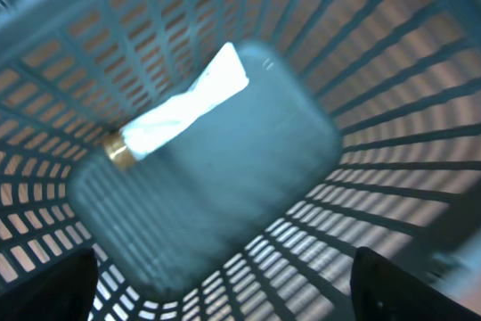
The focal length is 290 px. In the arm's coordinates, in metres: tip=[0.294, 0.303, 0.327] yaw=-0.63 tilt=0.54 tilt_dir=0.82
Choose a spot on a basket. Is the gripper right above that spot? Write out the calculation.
Basket: at (54, 68)
Going straight down, the gripper lands at: (201, 203)
Gap right in the picture ≈ -0.117 m
Gap up in the picture ≈ 0.114 m
Picture right, in the arm's axes = (cos(yaw), sin(yaw)) = (cos(-0.63), sin(-0.63)) = (0.808, -0.589)
Picture up, in the arm's axes = (-sin(yaw), cos(yaw)) = (0.589, 0.808)
Move = gap right * picture right + gap up * picture up = -0.117 * (0.808, -0.589) + 0.114 * (0.589, 0.808) = (-0.027, 0.161) m
New position = tip + move = (0.294, 0.303) + (-0.027, 0.161) = (0.267, 0.464) m
Length of the move = sqrt((-0.027)^2 + 0.161^2) = 0.163 m
Lined up (within 0.02 m)? 0.163 >= 0.02, so no
